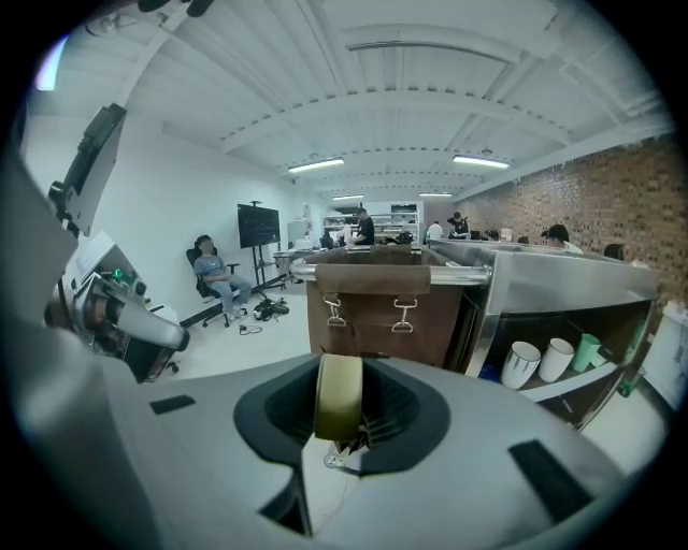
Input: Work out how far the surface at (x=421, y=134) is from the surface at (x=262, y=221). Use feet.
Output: 12.5 ft
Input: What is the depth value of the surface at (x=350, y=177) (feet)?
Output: 15.1 ft
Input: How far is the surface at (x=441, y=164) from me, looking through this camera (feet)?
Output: 11.1 ft
